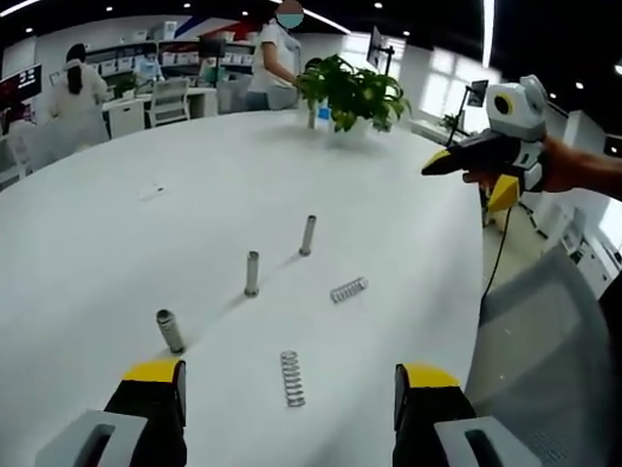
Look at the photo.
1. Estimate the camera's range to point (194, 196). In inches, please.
16 inches
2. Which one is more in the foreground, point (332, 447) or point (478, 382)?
point (332, 447)
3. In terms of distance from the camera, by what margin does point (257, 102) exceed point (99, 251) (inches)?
46 inches
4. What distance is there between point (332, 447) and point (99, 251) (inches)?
15 inches
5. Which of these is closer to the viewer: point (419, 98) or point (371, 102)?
point (371, 102)
